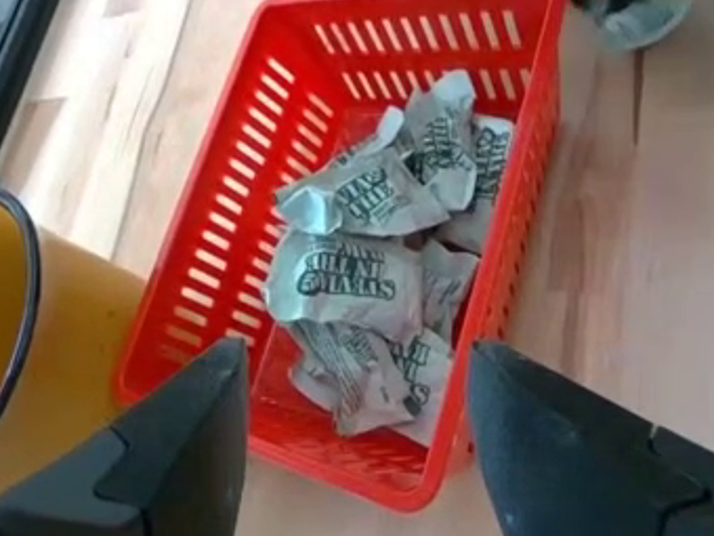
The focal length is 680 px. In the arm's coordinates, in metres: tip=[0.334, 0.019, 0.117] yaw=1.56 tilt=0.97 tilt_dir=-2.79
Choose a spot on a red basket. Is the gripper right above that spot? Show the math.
Red basket: at (345, 47)
Where the gripper would land: (465, 451)
Error right in the picture ≈ -0.028 m
Error up in the picture ≈ 0.153 m
Picture right, in the arm's axes = (cos(yaw), sin(yaw)) = (cos(1.56), sin(1.56)) = (0.011, 1.000)
Picture up, in the arm's axes = (-sin(yaw), cos(yaw)) = (-1.000, 0.011)
Move = error right × picture right + error up × picture up = -0.028 × (0.011, 1.000) + 0.153 × (-1.000, 0.011) = (-0.153, -0.026) m
Target = tip + move = (0.334, 0.019) + (-0.153, -0.026) = (0.181, -0.007) m
Length of the move = √((-0.153)² + (-0.026)²) = 0.155 m
Lined up (within 0.02 m)? 0.155 ≥ 0.02, so no
